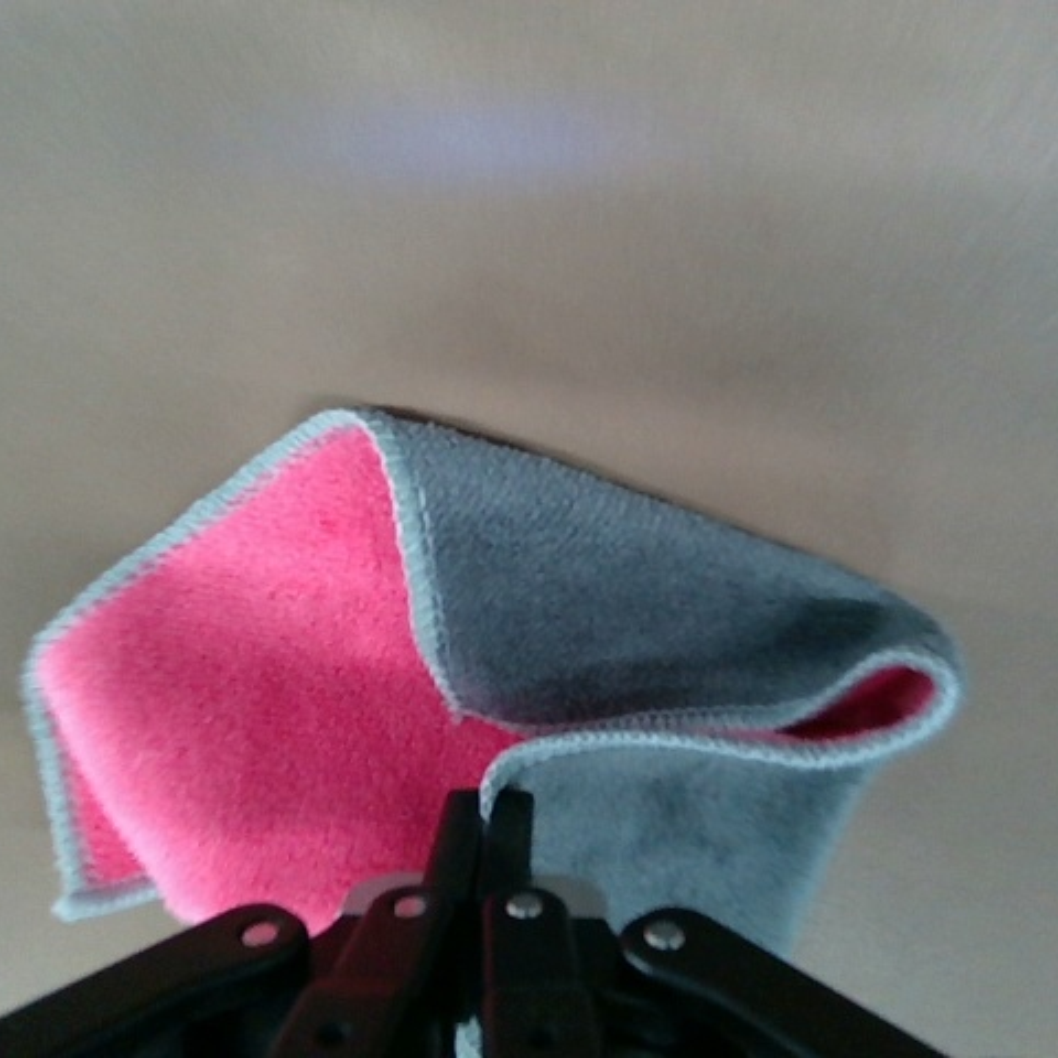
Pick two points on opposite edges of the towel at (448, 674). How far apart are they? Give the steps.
Actual size ≈ 17.9 cm
Endpoints: (30, 655), (957, 698)
Size in pixels = √((957 - 30)² + (698 - 655)²) = 928 px
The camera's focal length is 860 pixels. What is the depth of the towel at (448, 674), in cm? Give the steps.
Distance = focal length · actual size / size in pixels = 860 · 17.9 / 928 = 16.6 cm
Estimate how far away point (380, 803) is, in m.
0.173
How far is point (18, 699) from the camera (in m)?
0.189
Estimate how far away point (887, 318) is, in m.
0.150
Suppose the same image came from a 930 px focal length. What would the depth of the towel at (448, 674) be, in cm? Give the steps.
Distance = focal length · actual size / size in pixels = 930 · 17.9 / 928 = 17.9 cm
